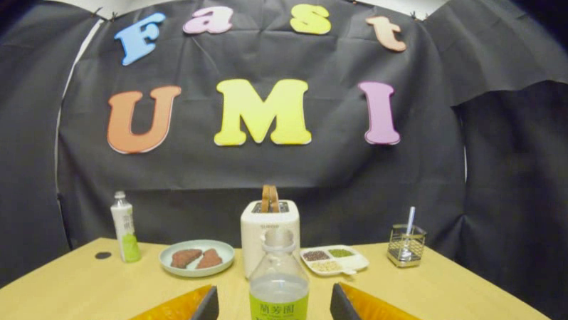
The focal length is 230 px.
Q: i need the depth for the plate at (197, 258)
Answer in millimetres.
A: 525 millimetres.
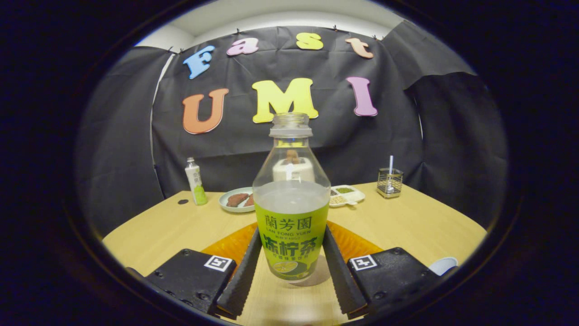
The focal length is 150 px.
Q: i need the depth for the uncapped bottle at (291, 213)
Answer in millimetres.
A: 92 millimetres.
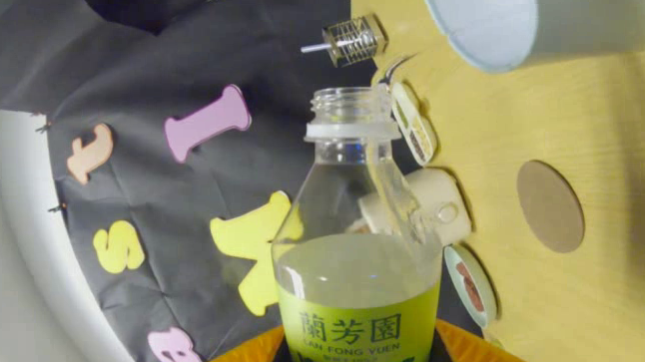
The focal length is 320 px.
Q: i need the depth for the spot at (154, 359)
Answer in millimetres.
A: 987 millimetres.
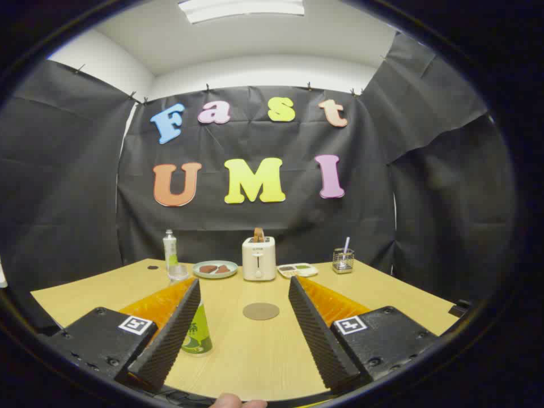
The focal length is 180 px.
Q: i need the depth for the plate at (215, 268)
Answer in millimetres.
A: 733 millimetres.
